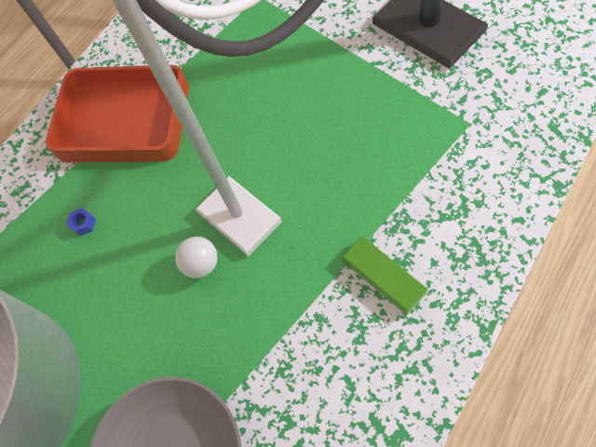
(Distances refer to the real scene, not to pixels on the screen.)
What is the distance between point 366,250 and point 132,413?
0.898ft

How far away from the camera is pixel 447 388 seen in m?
0.525

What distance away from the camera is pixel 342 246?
0.593 metres

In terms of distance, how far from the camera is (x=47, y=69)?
1.587 meters

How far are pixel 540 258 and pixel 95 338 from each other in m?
0.945

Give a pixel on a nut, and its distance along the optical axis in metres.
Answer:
(76, 218), 0.640 metres

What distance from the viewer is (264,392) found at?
54.4 cm

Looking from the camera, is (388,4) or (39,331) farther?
(388,4)

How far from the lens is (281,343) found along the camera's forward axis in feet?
1.842

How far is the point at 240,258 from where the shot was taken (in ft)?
1.975

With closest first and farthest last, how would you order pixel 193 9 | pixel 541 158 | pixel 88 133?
pixel 193 9 < pixel 541 158 < pixel 88 133

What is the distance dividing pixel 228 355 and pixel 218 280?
0.080 m

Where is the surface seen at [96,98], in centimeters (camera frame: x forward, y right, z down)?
(71.2, -25.4, -15.8)

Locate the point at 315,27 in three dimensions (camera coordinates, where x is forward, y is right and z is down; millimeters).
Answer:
(720, 22, -250)

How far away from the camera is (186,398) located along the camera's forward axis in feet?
1.754

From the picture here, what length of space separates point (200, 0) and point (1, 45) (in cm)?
116.9

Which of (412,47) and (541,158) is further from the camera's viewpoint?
(412,47)

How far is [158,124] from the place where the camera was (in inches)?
26.91

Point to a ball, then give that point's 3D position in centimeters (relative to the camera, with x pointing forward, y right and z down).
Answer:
(196,257), at (56.4, -10.2, 3.4)
